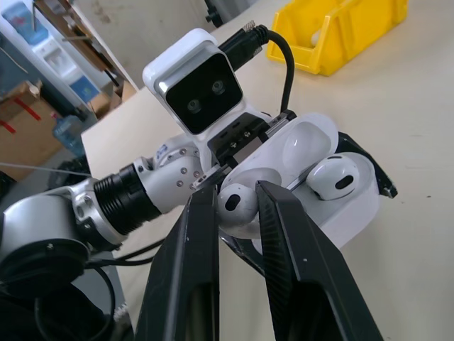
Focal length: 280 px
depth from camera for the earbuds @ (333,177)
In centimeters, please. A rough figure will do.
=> 11 centimeters
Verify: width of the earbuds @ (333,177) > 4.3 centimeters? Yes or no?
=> no
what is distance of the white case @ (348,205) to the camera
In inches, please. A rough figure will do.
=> 4 inches
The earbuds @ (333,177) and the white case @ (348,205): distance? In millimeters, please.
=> 14 millimeters
